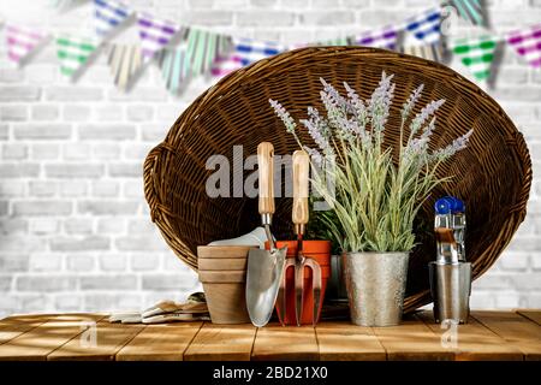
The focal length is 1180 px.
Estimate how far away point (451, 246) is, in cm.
192.8
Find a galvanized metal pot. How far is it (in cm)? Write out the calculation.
Position in the image: (375, 286)
Opposite edges: (374, 253), (376, 325)
Size in pixels = sqrt((376 - 374)^2 + (325 - 253)^2) = 72 px
Physical size ≈ 11.6 cm
Depth = focal length * physical size / size in pixels = 1180 * 11.6 / 72 = 190.1 cm
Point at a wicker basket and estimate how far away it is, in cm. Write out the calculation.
Position in the image: (299, 90)
Opposite edges: (155, 148), (527, 155)
Size in pixels = sqrt((527 - 155)^2 + (155 - 148)^2) = 372 px
Physical size ≈ 66.5 cm
Depth = focal length * physical size / size in pixels = 1180 * 66.5 / 372 = 210.9 cm
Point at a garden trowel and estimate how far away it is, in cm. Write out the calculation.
Position in the image: (261, 258)
Opposite edges: (261, 325), (268, 144)
Size in pixels = sqrt((268 - 261)^2 + (325 - 144)^2) = 181 px
Physical size ≈ 29.0 cm
Depth = focal length * physical size / size in pixels = 1180 * 29.0 / 181 = 189.1 cm
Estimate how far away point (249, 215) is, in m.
2.286
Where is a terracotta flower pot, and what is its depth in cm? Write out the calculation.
Position in the image: (325, 265)
Opposite edges: (296, 324), (313, 241)
Size in pixels = sqrt((313 - 296)^2 + (324 - 241)^2) = 85 px
Physical size ≈ 13.9 cm
Depth = focal length * physical size / size in pixels = 1180 * 13.9 / 85 = 193.0 cm
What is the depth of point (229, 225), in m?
2.269
